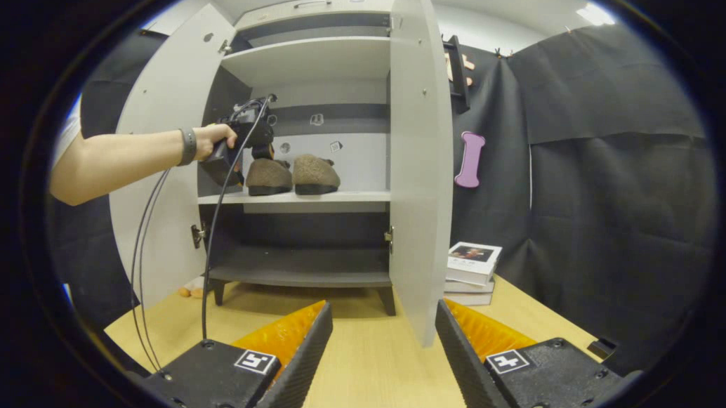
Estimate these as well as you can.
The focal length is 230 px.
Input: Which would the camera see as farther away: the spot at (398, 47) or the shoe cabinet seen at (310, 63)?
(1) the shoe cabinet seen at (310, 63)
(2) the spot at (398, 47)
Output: (1) the shoe cabinet seen at (310, 63)
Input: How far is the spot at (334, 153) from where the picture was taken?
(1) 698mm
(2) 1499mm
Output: (1) 698mm
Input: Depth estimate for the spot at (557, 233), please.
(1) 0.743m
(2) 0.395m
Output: (1) 0.743m
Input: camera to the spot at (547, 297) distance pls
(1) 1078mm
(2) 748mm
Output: (2) 748mm
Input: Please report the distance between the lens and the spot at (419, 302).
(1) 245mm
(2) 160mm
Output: (1) 245mm
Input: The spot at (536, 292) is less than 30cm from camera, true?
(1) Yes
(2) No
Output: (2) No
